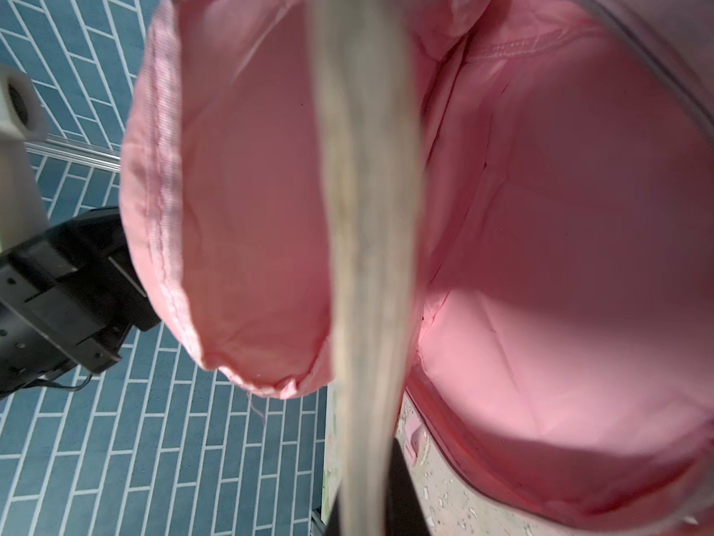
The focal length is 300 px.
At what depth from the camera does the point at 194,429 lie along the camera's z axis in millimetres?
671

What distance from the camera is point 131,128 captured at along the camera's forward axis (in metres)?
0.110

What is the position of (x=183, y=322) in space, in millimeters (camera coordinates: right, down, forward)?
(-73, 22, 130)

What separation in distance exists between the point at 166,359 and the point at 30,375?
58.7 centimetres

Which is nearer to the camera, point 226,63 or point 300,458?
point 226,63

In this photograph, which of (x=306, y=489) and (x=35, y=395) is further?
(x=306, y=489)

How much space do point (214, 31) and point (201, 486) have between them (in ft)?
2.608

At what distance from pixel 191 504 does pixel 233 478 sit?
0.085 metres

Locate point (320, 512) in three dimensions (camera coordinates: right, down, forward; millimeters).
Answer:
(-85, 538, 690)

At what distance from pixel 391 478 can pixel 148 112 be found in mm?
129

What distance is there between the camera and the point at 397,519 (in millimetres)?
61

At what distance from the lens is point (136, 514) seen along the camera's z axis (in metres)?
0.592

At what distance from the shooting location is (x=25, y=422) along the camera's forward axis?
57.6cm

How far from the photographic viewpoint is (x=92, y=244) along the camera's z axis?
156mm

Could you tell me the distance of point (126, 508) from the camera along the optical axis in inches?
23.19

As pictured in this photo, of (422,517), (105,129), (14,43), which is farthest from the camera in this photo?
(105,129)

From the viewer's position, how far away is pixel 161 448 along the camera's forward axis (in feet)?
2.096
